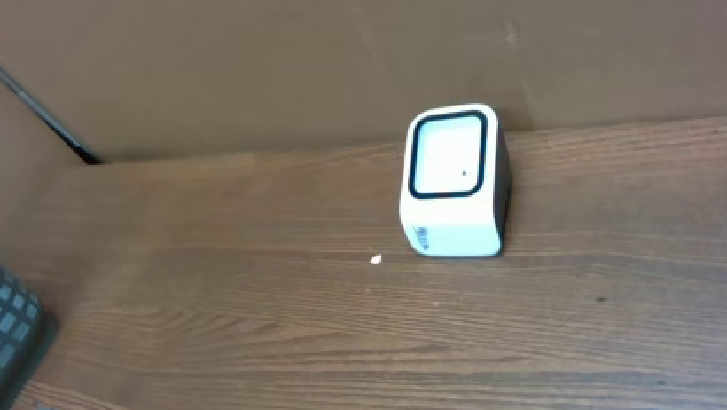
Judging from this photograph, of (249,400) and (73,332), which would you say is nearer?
(249,400)

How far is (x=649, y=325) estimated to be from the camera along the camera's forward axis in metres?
0.442

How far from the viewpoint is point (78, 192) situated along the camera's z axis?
0.984 m

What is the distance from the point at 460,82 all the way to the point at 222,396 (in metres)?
0.407

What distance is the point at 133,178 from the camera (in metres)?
0.933

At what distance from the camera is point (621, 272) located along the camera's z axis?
1.574ft

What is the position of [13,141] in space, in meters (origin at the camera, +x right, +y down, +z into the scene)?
(-0.646, -0.117, 1.037)

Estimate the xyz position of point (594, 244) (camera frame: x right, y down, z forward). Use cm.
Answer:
(20.1, 3.5, 50.7)

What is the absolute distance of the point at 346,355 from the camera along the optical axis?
1.767 feet

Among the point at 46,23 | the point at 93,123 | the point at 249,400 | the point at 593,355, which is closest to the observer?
the point at 593,355

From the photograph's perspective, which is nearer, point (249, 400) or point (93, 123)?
point (249, 400)

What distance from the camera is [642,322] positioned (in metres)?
0.446

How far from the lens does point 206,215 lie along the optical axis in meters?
0.779

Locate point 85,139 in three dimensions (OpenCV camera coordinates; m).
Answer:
(-0.497, -0.117, 1.014)

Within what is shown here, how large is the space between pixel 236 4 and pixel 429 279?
36.1 cm

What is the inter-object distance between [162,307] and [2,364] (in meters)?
0.204

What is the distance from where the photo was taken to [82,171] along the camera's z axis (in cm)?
103.3

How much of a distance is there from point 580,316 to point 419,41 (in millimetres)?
307

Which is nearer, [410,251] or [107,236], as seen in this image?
[410,251]

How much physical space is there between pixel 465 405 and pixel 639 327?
14.8 centimetres

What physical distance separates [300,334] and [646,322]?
12.39 inches

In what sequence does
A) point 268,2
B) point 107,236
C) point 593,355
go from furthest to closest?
1. point 107,236
2. point 268,2
3. point 593,355

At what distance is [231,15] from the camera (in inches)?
25.40
